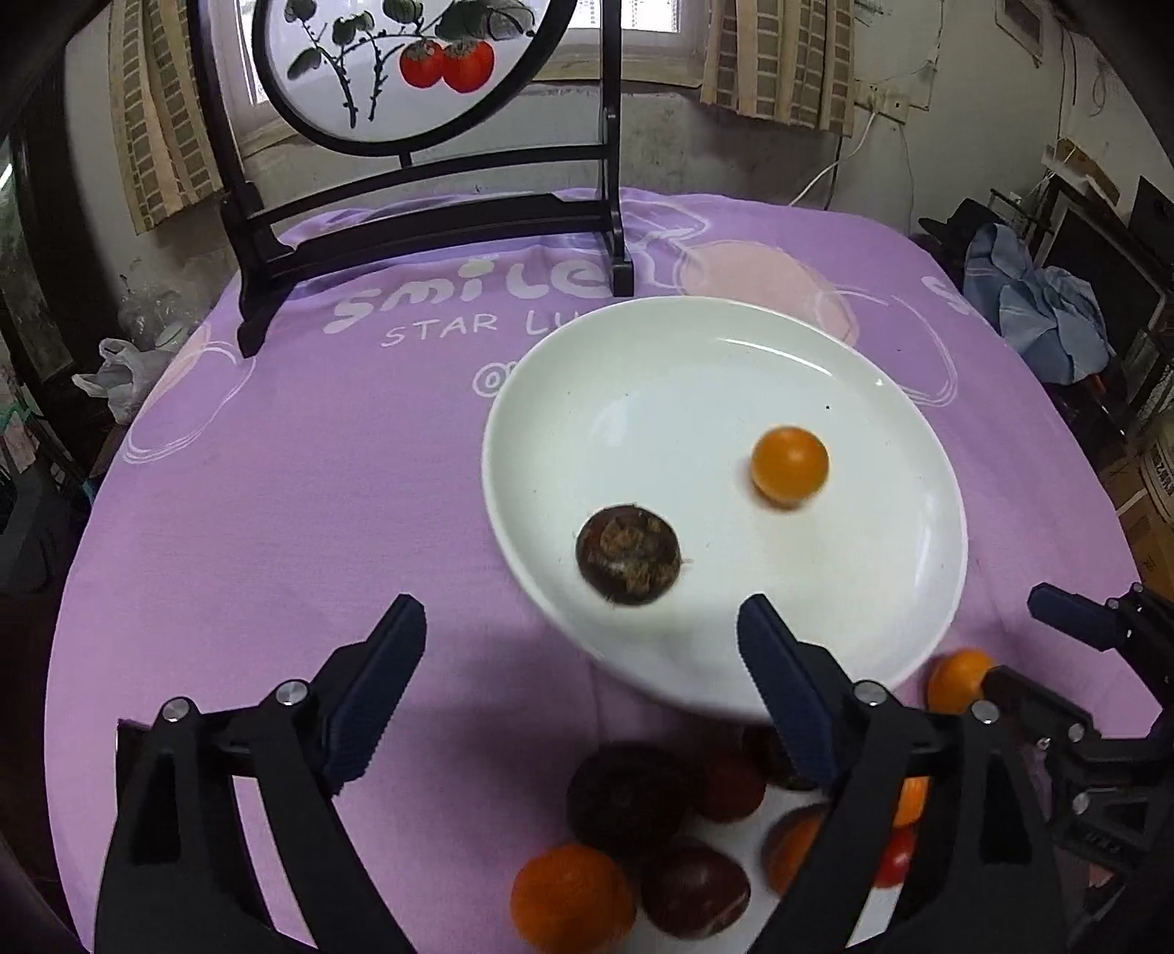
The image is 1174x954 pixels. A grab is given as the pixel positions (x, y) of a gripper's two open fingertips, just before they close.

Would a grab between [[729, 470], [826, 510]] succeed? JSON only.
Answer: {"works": true}

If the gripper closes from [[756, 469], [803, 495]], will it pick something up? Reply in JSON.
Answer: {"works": false, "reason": "too_narrow"}

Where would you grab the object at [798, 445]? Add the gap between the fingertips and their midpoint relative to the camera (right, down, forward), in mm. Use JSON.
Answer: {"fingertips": [[731, 451], [828, 514]], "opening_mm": 61, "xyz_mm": [102, -1, 214]}

